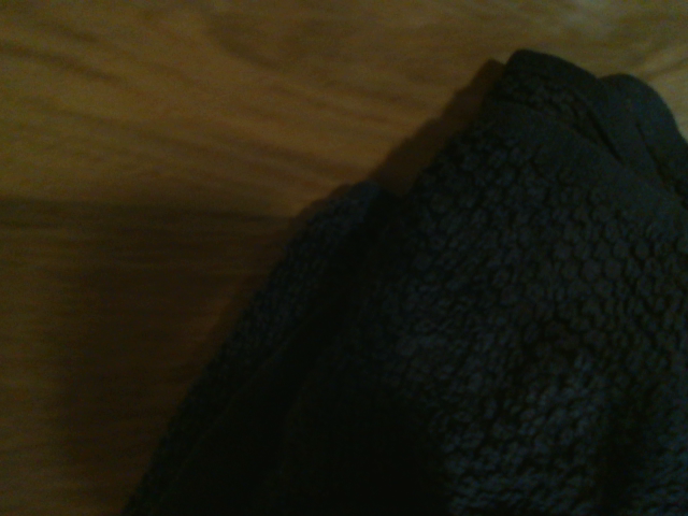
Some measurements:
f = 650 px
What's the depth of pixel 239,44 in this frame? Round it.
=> Around 17 centimeters
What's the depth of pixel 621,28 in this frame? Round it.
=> Around 17 centimeters
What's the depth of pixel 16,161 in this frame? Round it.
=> Around 17 centimeters
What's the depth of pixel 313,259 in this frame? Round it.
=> Around 16 centimeters
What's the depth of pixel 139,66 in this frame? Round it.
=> Around 17 centimeters
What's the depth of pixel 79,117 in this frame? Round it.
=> Around 17 centimeters
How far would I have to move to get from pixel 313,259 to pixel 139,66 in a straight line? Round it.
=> Around 7 centimeters
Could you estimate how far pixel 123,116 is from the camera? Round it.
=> Around 17 centimeters
